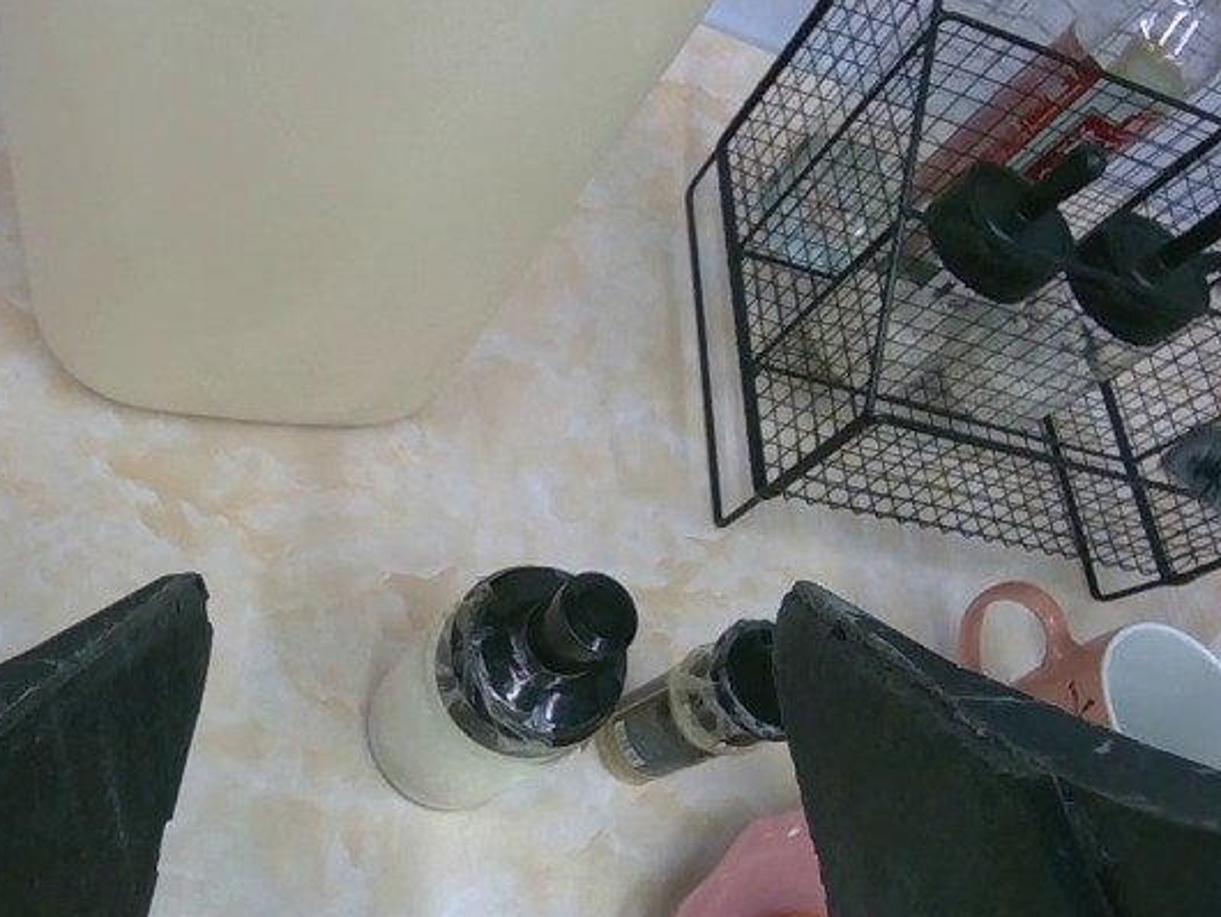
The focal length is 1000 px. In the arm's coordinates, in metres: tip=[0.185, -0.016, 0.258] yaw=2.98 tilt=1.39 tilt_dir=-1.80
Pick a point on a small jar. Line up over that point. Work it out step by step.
Small jar: at (699, 717)
Where the gripper would land: (255, 854)
Gap right in the picture ≈ 0.137 m
Gap up in the picture ≈ 0.041 m
Picture right, in the arm's axes = (cos(yaw), sin(yaw)) = (cos(2.98), sin(2.98)) = (-0.987, 0.161)
Picture up, in the arm's axes = (-sin(yaw), cos(yaw)) = (-0.161, -0.987)
Move = gap right · picture right + gap up · picture up = 0.137 · (-0.987, 0.161) + 0.041 · (-0.161, -0.987) = (-0.142, -0.018) m
Goal = tip + move = (0.185, -0.016) + (-0.142, -0.018) = (0.043, -0.034) m
Distance to move = √((-0.142)² + (-0.018)²) = 0.143 m
Lined up before the move (within 0.02 m)? 0.143 ≥ 0.02, so no
